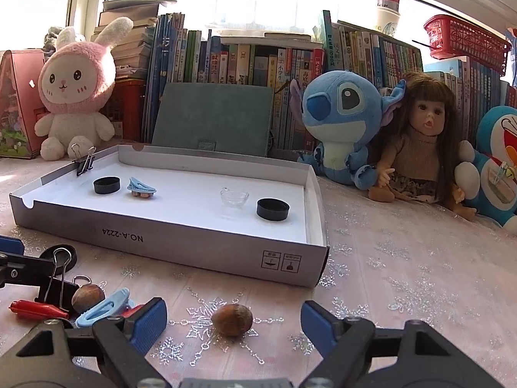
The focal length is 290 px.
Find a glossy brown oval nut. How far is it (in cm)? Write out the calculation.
Pixel: (232, 319)
Endpoints: (215, 329), (250, 311)
Size in the image = sqrt((250 - 215)^2 + (329 - 311)^2) = 39 px
Real size ≈ 2.2 cm
Depth = focal length * real size / size in the image = 290 * 2.2 / 39 = 16.4 cm
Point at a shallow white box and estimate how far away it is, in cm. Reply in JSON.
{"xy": [251, 253], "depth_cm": 19.6}
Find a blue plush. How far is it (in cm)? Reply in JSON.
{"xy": [341, 109], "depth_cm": 37.1}
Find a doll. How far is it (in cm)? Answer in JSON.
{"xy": [416, 149], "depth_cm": 39.3}
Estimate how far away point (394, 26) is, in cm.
46.8
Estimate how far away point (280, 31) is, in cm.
62.5
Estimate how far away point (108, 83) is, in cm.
44.1
